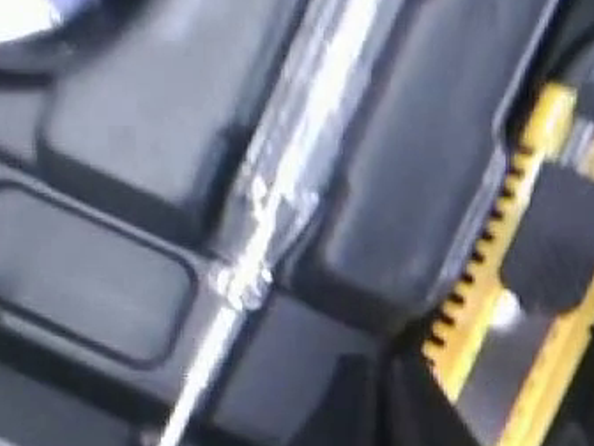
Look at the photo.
What distance is there between the spot at pixel column 545, row 243 and the spot at pixel column 69, row 199?
a. 0.042 m b. 0.082 m
b.
What's the depth to the spot at pixel column 48, row 266?
a. 0.159 m b. 0.099 m
a.
Measure the straight-line distance from the spot at pixel column 548, row 80 to the spot at pixel column 317, row 66.
a. 0.039 m b. 0.024 m c. 0.014 m
a.
If I'm looking through this camera, how far away is the spot at pixel column 317, row 66?
a. 0.136 m b. 0.191 m
a.
What is the depth value of the spot at pixel column 469, row 342?
a. 0.086 m b. 0.145 m
b.
How far from the camera would you say the spot at pixel column 69, row 199 is?
a. 0.336 m b. 0.155 m
b.
